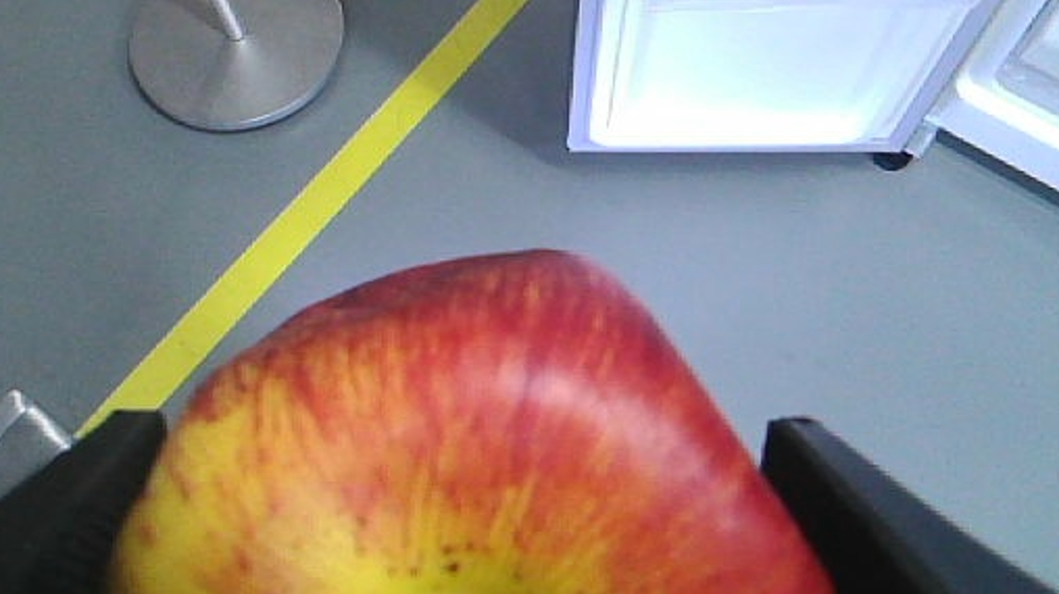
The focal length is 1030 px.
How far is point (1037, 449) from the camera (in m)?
1.083
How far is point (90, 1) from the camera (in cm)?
141.4
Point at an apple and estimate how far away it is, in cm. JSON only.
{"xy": [457, 526], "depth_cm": 9.2}
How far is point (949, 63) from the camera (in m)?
1.026
